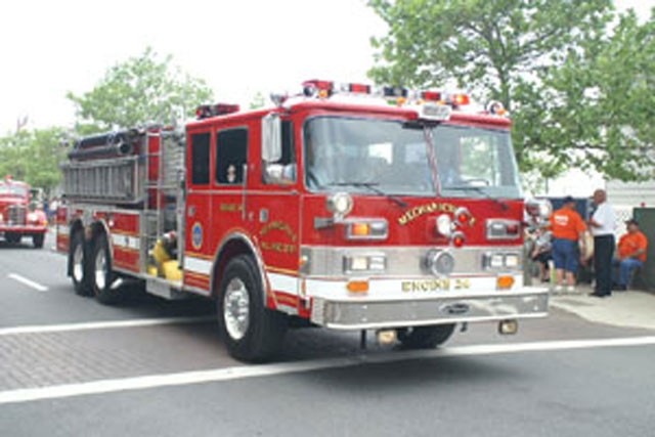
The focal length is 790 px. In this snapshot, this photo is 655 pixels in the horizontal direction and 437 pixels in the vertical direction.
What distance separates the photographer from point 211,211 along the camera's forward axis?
850cm

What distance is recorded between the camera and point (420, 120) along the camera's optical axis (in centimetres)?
732

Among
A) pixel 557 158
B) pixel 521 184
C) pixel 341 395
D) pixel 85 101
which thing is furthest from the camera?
pixel 85 101

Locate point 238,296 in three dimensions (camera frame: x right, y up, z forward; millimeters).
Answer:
(-873, -767, 7820)

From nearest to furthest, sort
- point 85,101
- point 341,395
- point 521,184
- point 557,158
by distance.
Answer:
1. point 341,395
2. point 521,184
3. point 557,158
4. point 85,101

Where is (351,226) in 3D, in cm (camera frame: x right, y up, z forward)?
(20, -7, 663)

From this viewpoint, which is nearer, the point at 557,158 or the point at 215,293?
the point at 215,293

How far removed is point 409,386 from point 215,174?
123 inches

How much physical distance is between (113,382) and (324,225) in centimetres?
228

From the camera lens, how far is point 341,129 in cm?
691

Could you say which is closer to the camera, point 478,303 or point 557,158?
point 478,303

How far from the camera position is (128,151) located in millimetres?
10719

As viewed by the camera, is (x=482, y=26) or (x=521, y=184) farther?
(x=482, y=26)

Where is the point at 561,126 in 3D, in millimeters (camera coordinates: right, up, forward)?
(4840, 1906, 16422)

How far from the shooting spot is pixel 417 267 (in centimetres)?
702

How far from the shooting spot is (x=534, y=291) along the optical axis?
739 cm

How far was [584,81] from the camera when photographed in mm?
15789

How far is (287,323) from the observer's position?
761 cm

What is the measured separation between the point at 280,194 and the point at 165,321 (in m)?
3.76

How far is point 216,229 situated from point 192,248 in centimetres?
68

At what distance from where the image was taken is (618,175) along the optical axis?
16.9m

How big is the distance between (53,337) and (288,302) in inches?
135

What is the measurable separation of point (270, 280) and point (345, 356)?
1412 millimetres
